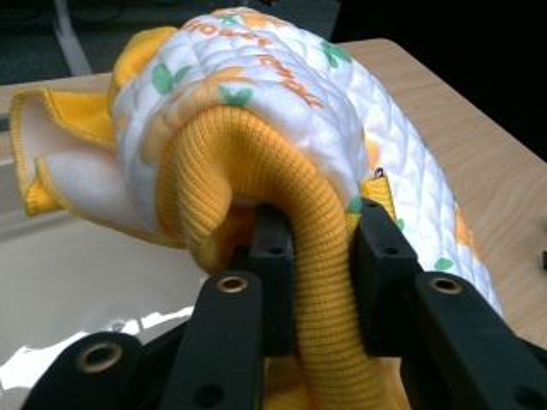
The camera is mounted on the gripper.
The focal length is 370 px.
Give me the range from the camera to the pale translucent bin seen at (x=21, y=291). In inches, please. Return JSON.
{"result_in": 9.9}
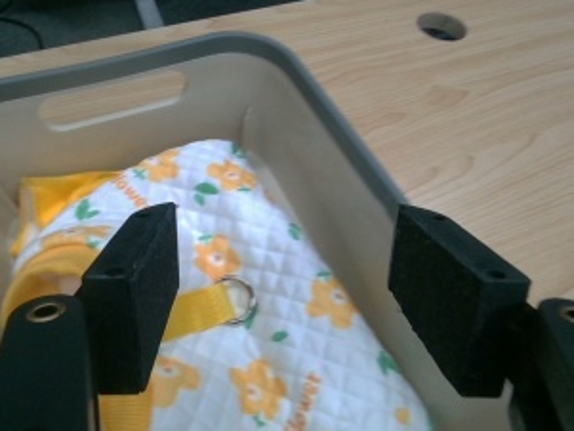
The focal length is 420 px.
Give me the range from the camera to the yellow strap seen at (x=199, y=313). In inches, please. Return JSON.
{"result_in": 8.1}
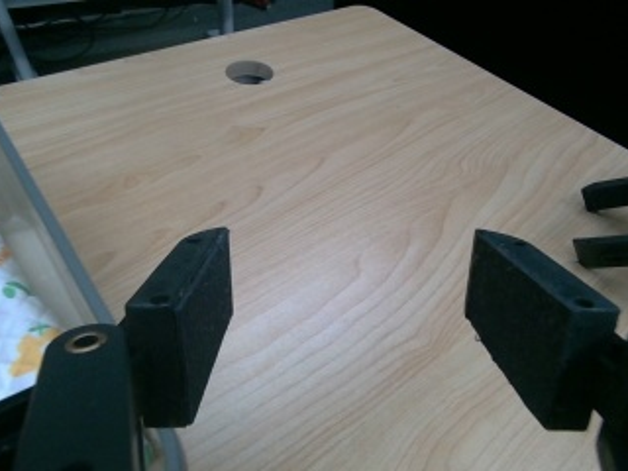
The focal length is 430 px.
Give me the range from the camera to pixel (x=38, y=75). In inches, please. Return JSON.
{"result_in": 60.3}
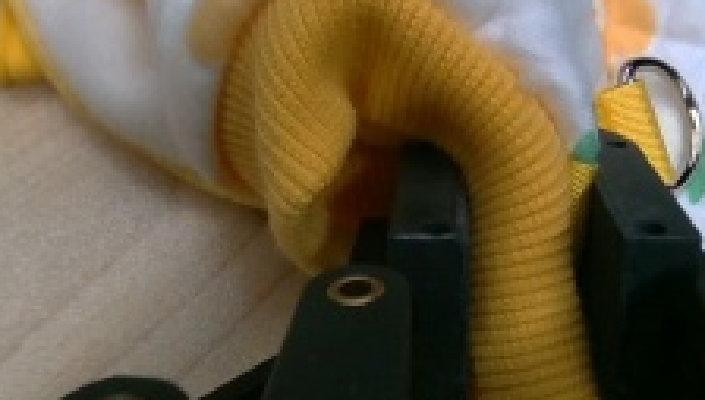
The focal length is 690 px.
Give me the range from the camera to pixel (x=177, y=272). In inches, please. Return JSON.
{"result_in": 4.7}
